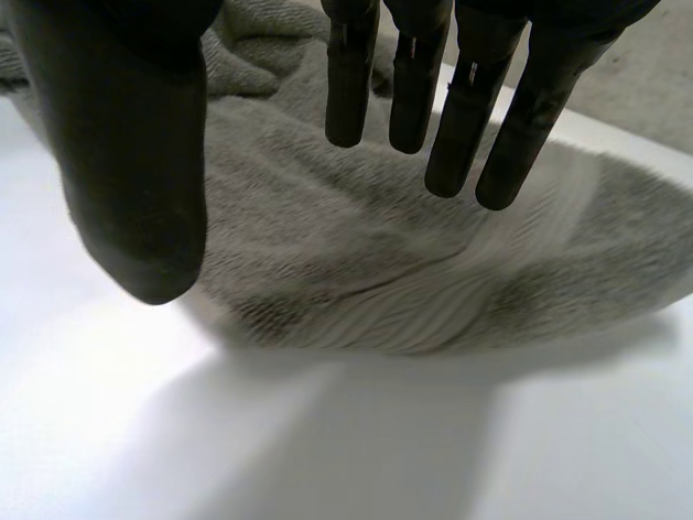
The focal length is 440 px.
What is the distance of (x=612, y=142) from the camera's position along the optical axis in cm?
56.7

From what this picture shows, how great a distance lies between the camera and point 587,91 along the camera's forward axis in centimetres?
61.6

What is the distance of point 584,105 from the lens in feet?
2.05

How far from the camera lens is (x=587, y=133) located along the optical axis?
0.58 m

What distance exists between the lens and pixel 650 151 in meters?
0.56

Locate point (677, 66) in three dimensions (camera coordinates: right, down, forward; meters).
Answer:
(0.422, -0.247, 0.551)

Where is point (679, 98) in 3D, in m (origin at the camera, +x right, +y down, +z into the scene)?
(0.433, -0.210, 0.561)

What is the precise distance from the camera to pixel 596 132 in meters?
0.58

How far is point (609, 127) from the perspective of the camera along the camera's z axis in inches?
23.87

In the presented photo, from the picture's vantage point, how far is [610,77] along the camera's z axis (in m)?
0.59

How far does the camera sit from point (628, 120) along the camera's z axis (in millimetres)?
601

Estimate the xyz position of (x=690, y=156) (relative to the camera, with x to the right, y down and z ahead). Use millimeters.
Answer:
(455, -137, 572)
